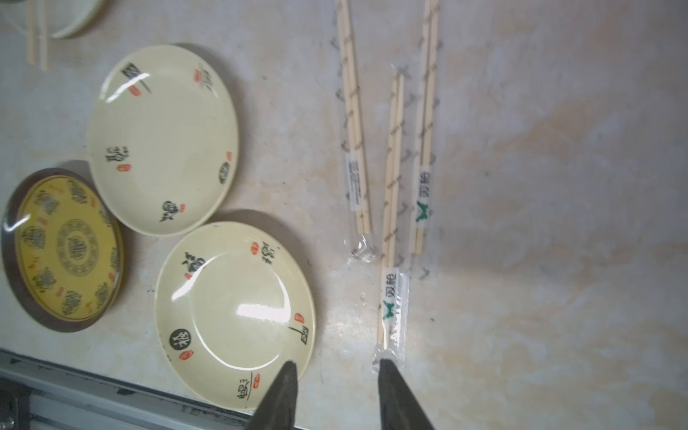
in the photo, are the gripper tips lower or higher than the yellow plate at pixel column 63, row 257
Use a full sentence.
The gripper tips are lower in the photo.

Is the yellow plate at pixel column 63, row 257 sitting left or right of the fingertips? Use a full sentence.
The lateral correction needed for the yellow plate at pixel column 63, row 257 is to the left.

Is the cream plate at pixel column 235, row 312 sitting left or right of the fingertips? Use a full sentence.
The lateral correction needed for the cream plate at pixel column 235, row 312 is to the left.

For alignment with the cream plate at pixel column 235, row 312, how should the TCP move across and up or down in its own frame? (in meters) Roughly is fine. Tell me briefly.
Go 0.09m left and 0.07m down.

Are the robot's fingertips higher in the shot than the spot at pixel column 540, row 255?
No.

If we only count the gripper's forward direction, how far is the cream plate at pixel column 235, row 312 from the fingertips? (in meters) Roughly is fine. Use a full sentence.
To be level with the cream plate at pixel column 235, row 312, the gripper must still advance 0.10m.

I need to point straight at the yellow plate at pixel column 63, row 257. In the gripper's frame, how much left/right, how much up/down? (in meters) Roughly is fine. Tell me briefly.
The gripper should go 0.29m left and 0.05m down.

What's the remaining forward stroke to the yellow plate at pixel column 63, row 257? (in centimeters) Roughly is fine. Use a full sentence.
Ignoring sideways offset, the yellow plate at pixel column 63, row 257 is ahead of the fingertips along the gripper's pointing direction by 15cm.

